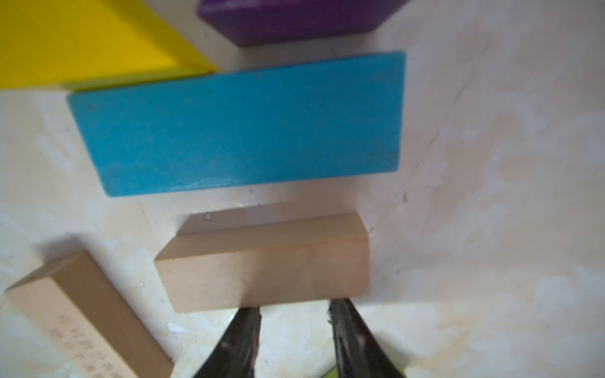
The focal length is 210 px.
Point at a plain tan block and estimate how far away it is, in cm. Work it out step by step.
Pixel: (305, 259)
Endpoints: (159, 275), (368, 253)
Size in the image = sqrt((368 - 159)^2 + (275 - 253)^2) = 210 px
Physical size ≈ 7.5 cm
Distance = focal length * physical size / size in the image = 210 * 7.5 / 210 = 7.5 cm
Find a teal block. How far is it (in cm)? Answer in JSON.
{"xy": [305, 121], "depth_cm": 5.8}
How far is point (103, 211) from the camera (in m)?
0.086
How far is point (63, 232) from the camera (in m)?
0.090
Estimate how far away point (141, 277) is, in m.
0.097
